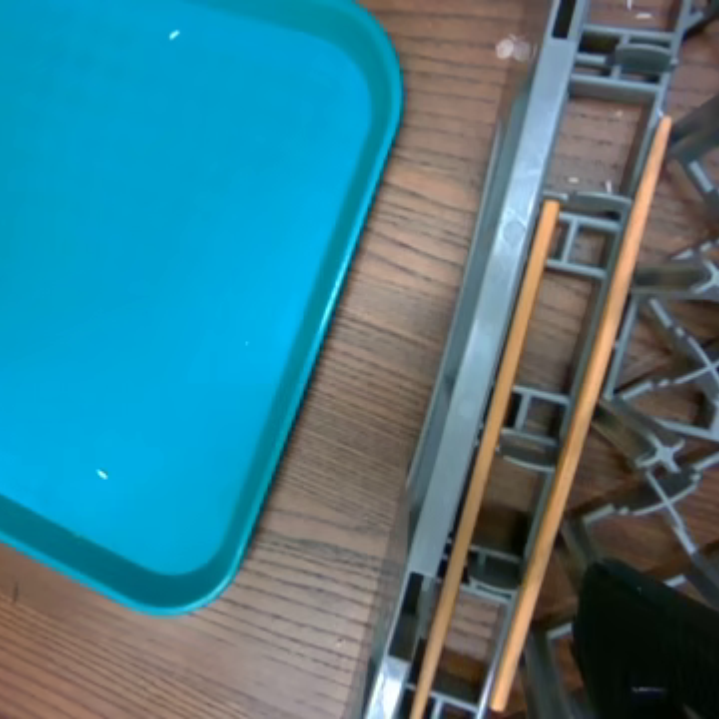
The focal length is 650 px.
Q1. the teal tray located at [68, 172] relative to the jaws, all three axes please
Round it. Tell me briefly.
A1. Should be 0.10 meters left, 0.02 meters up and 0.27 meters forward.

